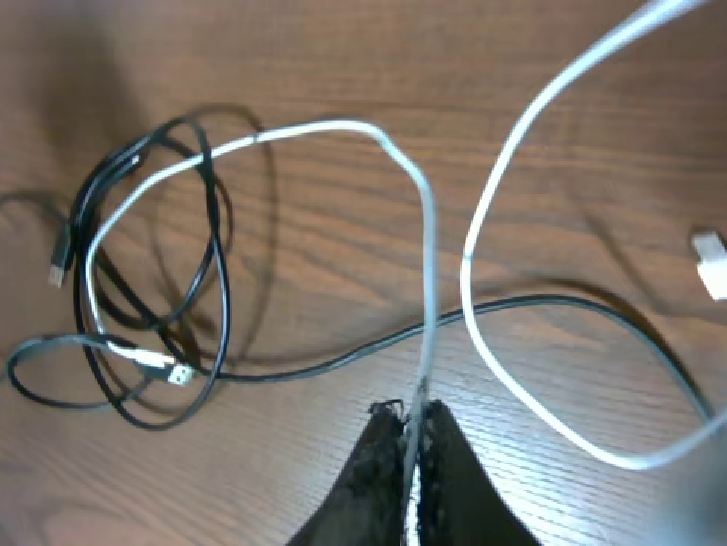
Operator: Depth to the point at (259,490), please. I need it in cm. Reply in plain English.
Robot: Measured from the camera, the point at (259,490) is 29.7 cm away.
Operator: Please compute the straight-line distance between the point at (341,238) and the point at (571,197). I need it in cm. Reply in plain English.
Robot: The vector from the point at (341,238) to the point at (571,197) has a length of 12.2 cm.
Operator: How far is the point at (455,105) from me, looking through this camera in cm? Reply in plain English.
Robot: Looking through the camera, the point at (455,105) is about 24.5 cm away.
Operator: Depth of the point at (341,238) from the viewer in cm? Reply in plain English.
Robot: The camera is separated from the point at (341,238) by 27.5 cm.
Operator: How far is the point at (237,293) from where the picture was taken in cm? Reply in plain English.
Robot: The range from the camera to the point at (237,293) is 30.8 cm.
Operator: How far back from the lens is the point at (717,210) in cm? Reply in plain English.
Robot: Along the camera's viewing axis, the point at (717,210) is 19.1 cm out.
